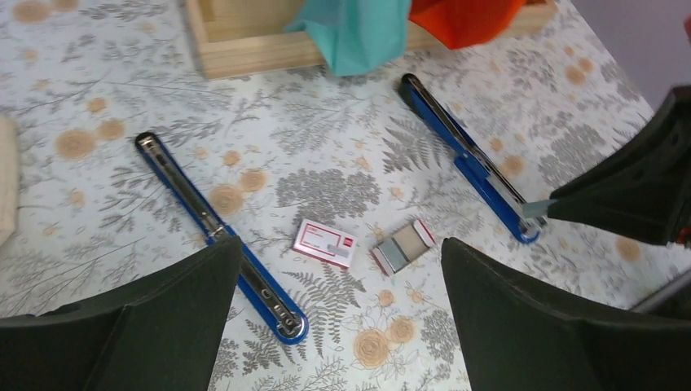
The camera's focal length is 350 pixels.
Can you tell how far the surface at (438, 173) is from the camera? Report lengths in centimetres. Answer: 48.2cm or so.
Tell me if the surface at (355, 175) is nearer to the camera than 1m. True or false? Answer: true
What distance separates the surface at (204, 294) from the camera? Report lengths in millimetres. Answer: Close to 111mm.
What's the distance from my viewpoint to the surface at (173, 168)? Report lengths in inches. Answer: Maybe 15.1in.
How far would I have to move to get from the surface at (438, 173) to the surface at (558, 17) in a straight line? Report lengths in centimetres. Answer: It's about 43.8cm.
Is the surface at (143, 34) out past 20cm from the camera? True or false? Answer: true
